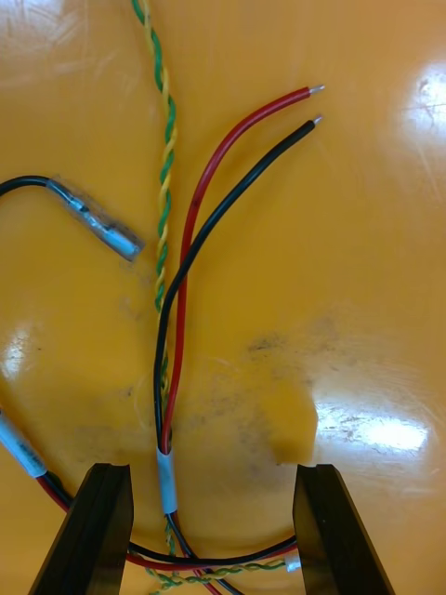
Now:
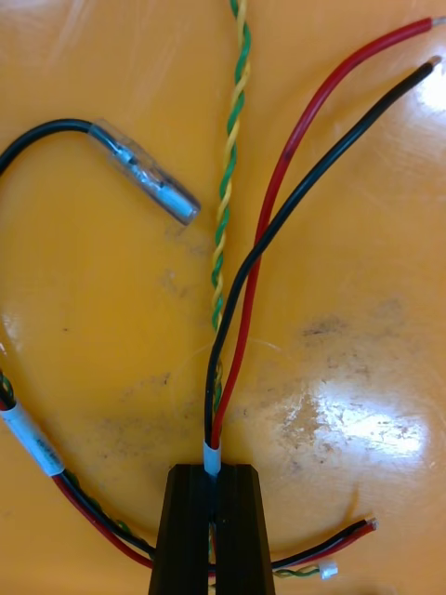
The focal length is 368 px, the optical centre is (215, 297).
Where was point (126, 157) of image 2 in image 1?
[78, 206]
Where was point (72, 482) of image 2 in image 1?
[55, 483]
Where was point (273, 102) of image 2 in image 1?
[200, 156]
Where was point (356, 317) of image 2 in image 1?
[294, 334]
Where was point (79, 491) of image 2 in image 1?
[60, 491]
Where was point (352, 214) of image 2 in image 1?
[280, 246]
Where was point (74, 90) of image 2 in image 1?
[33, 153]
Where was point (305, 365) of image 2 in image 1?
[252, 377]
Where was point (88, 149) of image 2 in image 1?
[48, 199]
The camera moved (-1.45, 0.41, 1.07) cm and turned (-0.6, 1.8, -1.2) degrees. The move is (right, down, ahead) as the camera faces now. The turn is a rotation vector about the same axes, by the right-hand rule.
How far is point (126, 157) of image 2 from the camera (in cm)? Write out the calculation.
Match in image 1: (78, 206)
Lens distortion: small
Corrected for the turn = (78, 206) rotated by (0.6, -1.8, 1.2) degrees = (66, 198)
Parallax in x = 66 - 126 = -60 px
Pixels from centre = 66 - 215 = -149 px
Depth = (focal length · move right - pixels from centre · move ahead) / parallax = (368 · (-1.45) - (-149) · 1.07) / (-60) = (-533.6 - (-159.43)) / (-60) = -374.17 / (-60) = 6.2 cm
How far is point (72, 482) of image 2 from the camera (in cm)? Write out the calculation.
Match in image 1: (55, 483)
Lens distortion: small
Corrected for the turn = (55, 483) rotated by (0.6, -1.8, 1.2) degrees = (38, 477)
Parallax in x = 38 - 72 = -34 px
Pixels from centre = 38 - 215 = -177 px
Depth = (focal length · move right - pixels from centre · move ahead) / parallax = (368 · (-1.45) - (-177) · 1.07) / (-34) = (-533.6 - (-189.39)) / (-34) = -344.21 / (-34) = 10.1 cm
